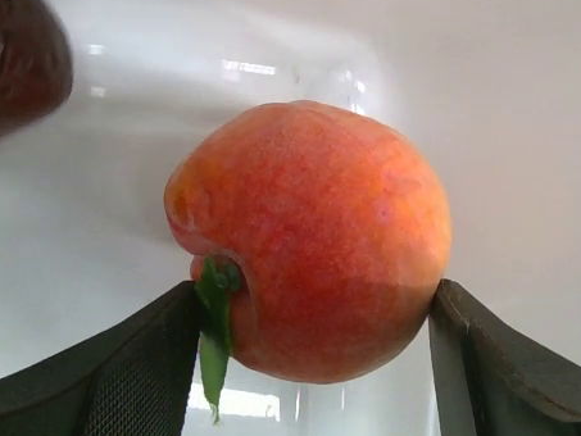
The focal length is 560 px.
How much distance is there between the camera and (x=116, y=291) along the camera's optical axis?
186 millimetres

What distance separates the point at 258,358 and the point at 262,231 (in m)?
0.029

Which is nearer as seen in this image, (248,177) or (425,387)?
(248,177)

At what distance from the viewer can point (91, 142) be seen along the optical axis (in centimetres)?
17.6

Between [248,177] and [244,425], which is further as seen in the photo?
[244,425]

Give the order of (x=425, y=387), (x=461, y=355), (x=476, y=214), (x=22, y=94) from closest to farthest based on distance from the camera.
(x=461, y=355), (x=22, y=94), (x=476, y=214), (x=425, y=387)

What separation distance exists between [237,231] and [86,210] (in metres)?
0.079

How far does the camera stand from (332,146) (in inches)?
4.78

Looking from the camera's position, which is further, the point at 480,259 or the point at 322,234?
the point at 480,259

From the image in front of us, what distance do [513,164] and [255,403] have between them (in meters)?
0.128

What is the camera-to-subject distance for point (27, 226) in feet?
0.568

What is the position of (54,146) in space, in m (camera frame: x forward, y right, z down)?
(0.172, -0.070, -0.021)

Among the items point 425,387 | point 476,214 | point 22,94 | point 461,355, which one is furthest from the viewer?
point 425,387

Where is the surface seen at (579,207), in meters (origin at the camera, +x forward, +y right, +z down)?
(0.142, 0.078, -0.003)

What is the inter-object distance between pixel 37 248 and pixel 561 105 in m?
0.157

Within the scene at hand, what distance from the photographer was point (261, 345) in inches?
4.80

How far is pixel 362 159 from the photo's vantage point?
4.77 inches

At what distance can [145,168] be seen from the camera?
183 mm

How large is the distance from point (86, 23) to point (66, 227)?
6.1cm

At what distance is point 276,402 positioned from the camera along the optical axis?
21.4 cm

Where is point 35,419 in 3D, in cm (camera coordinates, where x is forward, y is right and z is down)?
(6.8, -3.0, 2.4)

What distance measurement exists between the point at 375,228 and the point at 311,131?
0.087 ft

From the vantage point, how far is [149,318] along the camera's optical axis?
0.114 metres
